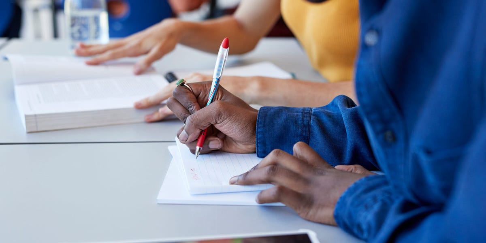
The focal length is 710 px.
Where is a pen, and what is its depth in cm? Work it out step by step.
Pixel: (214, 86)
Edge pixels: (196, 158), (227, 38)
Span in the image = √((227 − 196)² + (158 − 38)²) = 124 px
Physical span ≈ 13.5 cm
Distance = focal length × physical span / span in the image = 710 × 13.5 / 124 = 77.3 cm
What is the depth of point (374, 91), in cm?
59.2
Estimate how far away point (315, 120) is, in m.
0.773
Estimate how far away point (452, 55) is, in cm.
57.0
